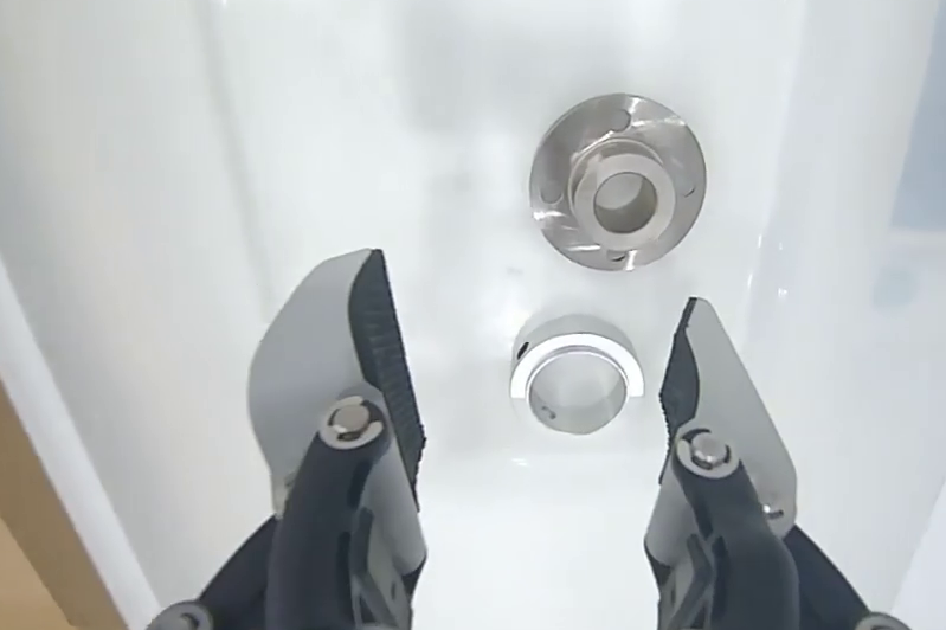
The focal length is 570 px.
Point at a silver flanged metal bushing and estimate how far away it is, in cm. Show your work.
Location: (620, 172)
Endpoints: (553, 246), (680, 119)
Apparent size = √((680 - 553)² + (246 - 119)²) = 180 px
Real size ≈ 5.5 cm
Depth = focal length · real size / apparent size = 570 · 5.5 / 180 = 17.4 cm
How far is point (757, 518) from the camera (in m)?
0.078
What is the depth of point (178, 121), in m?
0.177
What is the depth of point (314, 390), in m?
0.091
